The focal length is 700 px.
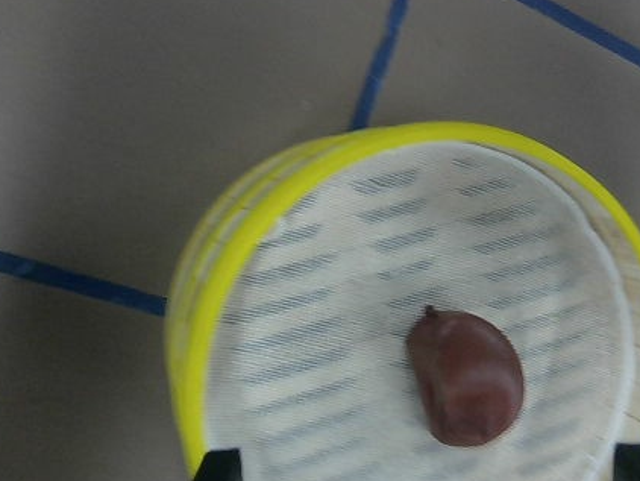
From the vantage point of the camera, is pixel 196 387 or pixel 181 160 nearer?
pixel 196 387

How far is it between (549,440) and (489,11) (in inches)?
9.58

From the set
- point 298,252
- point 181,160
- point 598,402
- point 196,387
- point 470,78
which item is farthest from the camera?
point 470,78

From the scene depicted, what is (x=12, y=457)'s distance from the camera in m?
0.368

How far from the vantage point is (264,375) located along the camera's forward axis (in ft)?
0.996

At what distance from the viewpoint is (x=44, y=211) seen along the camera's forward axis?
35.9 cm

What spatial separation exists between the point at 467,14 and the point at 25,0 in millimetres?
236

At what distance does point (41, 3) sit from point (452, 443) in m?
0.284

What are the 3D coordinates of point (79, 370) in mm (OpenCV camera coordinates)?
(-122, 67, 371)

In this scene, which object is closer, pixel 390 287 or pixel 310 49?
pixel 390 287

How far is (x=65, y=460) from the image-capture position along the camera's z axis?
0.374m

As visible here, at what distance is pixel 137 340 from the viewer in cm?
37.7

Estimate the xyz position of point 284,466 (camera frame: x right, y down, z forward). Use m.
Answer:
(-0.015, 0.098, 0.311)

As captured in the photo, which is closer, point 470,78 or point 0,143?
point 0,143

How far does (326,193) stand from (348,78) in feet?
0.382

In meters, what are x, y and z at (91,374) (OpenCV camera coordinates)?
(-0.117, 0.069, 0.373)

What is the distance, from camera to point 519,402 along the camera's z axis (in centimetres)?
30.8

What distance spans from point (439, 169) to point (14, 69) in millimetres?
210

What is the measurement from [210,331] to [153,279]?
4.82 inches

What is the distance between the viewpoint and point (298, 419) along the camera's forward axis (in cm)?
31.0

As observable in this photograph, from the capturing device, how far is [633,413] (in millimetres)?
331

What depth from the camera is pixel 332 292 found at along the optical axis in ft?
1.010

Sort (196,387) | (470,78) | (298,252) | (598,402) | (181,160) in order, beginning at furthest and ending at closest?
(470,78) → (181,160) → (598,402) → (298,252) → (196,387)
